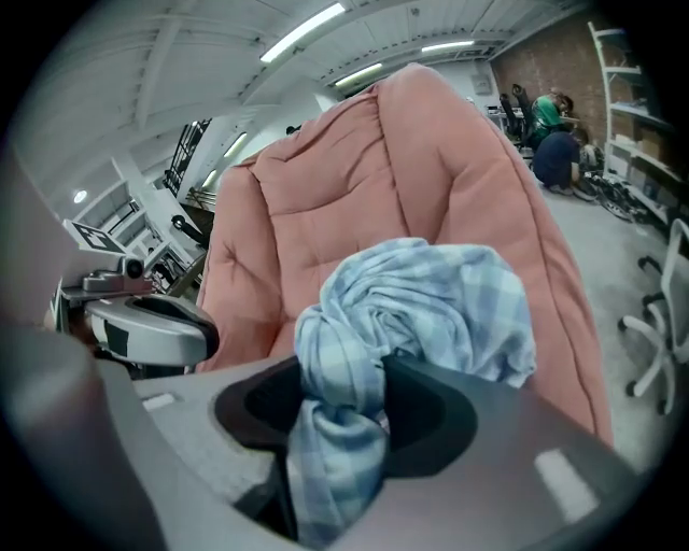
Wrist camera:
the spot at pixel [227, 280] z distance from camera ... 13.7in
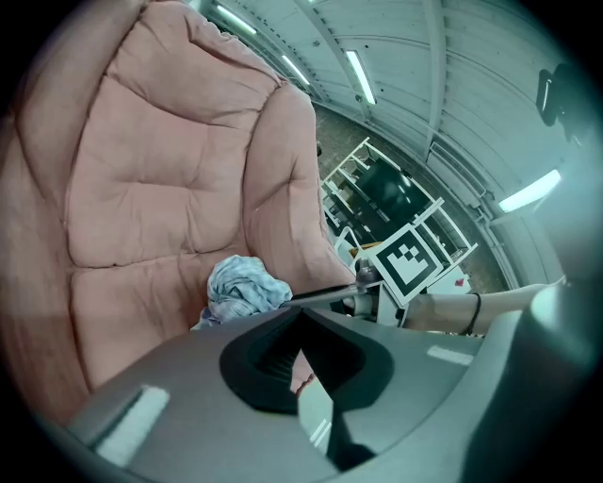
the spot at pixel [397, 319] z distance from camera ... 4.4in
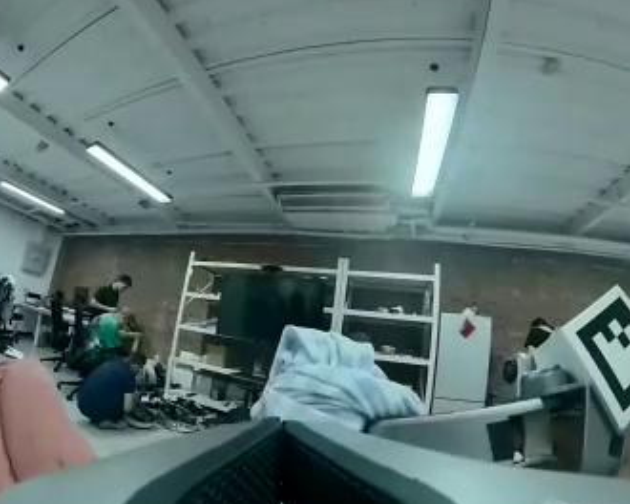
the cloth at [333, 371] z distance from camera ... 6.5in
